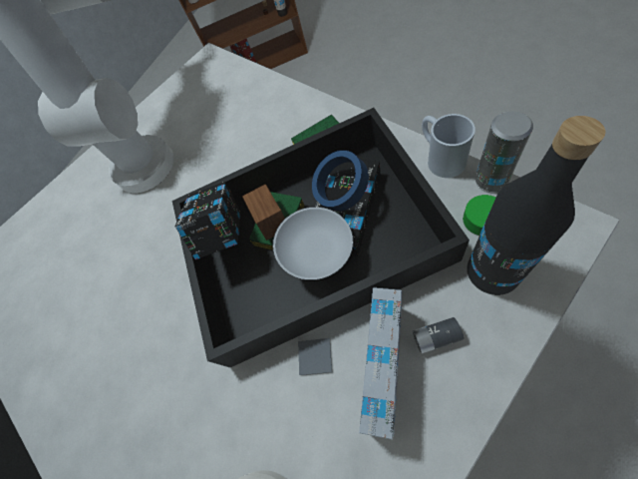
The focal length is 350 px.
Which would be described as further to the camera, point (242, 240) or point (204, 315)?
point (242, 240)

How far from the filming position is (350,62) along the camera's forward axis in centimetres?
219.5

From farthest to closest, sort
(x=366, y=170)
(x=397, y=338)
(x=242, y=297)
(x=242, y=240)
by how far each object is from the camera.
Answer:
(x=242, y=240) > (x=242, y=297) > (x=366, y=170) > (x=397, y=338)

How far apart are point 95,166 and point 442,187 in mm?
780

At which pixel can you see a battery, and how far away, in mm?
(438, 334), 481 mm

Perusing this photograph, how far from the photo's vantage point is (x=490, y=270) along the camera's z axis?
1.507ft

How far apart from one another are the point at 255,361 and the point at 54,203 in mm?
630

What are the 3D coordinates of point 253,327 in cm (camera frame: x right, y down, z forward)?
(-10.6, 14.3, 57.1)

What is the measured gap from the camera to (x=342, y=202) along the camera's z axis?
550 millimetres

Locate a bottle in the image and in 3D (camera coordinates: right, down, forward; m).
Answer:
(532, 211), at (0.207, -0.027, 0.341)

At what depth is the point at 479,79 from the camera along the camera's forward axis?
6.296 feet

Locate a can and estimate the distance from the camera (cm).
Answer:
(502, 150), 50.0 cm

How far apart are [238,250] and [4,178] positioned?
2.207 meters

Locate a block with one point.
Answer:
[264, 211]

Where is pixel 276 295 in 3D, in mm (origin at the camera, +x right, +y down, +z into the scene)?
(-71, 94, 588)

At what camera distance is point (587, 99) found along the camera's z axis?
1.723m

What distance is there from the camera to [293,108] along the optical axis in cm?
78.1

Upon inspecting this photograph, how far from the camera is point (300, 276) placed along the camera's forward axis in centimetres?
51.9

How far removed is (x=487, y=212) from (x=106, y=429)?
68.5 cm

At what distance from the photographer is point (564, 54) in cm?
187.5

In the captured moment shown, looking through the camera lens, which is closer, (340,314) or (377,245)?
(340,314)
